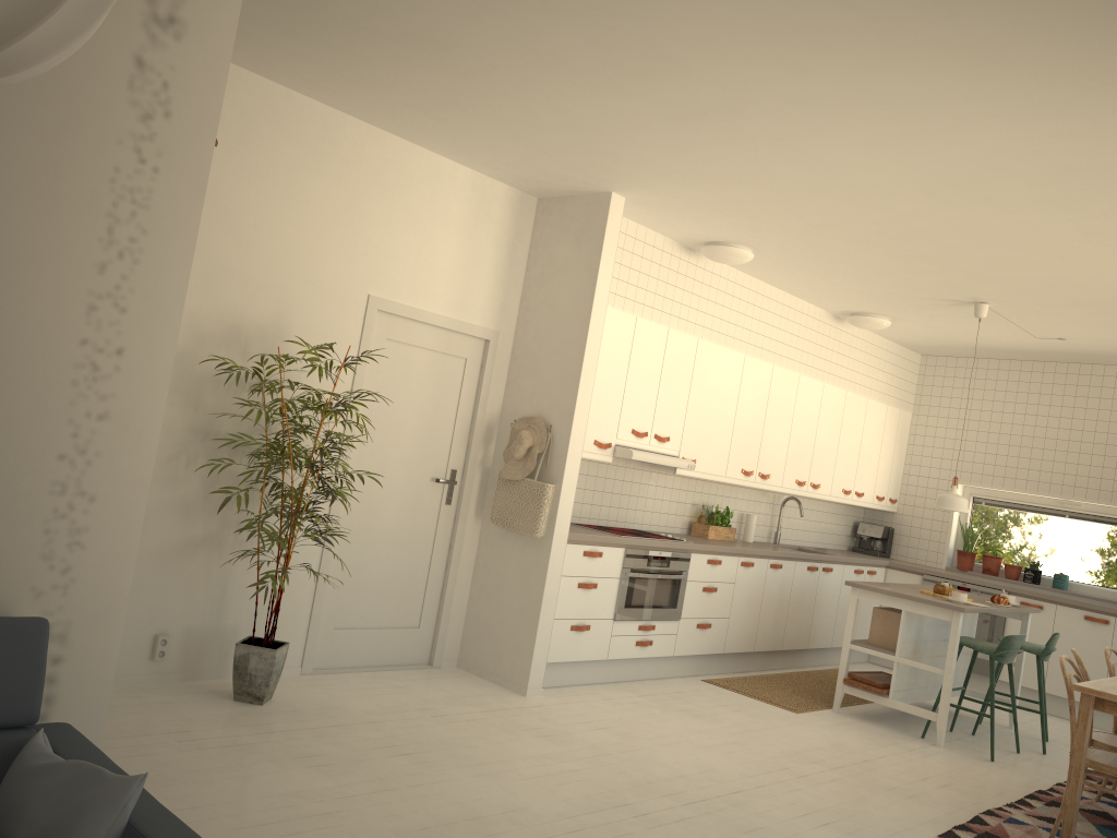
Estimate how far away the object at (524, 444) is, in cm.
563.7
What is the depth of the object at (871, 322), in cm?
788.1
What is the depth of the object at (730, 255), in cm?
639.4
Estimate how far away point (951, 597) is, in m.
6.450
